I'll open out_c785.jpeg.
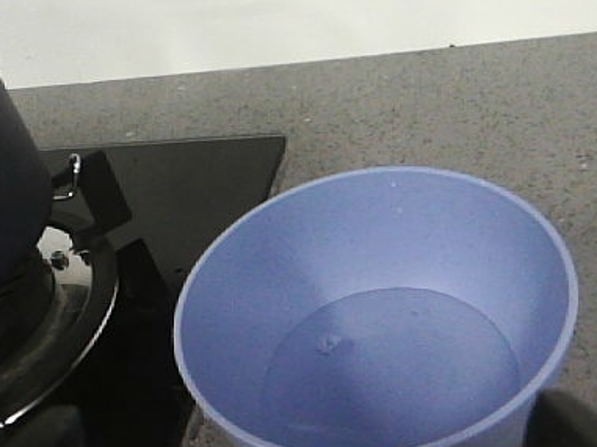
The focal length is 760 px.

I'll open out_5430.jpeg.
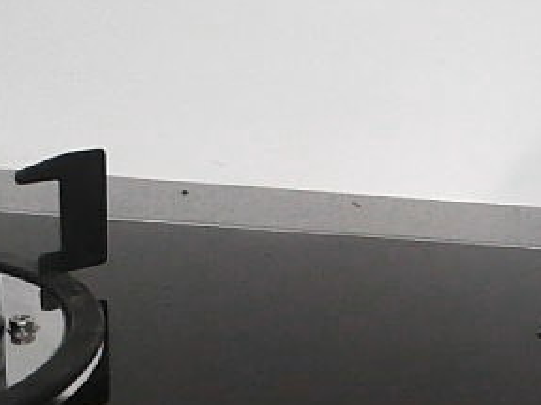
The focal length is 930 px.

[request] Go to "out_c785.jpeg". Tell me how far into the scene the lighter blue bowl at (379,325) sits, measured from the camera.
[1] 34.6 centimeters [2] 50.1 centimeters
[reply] 1
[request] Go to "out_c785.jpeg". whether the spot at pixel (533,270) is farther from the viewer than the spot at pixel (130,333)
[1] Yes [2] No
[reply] 2
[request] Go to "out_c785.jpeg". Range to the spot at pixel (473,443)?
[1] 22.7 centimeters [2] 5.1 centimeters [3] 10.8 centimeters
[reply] 1
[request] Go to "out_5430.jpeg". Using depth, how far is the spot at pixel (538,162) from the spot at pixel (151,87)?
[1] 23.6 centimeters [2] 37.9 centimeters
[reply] 1
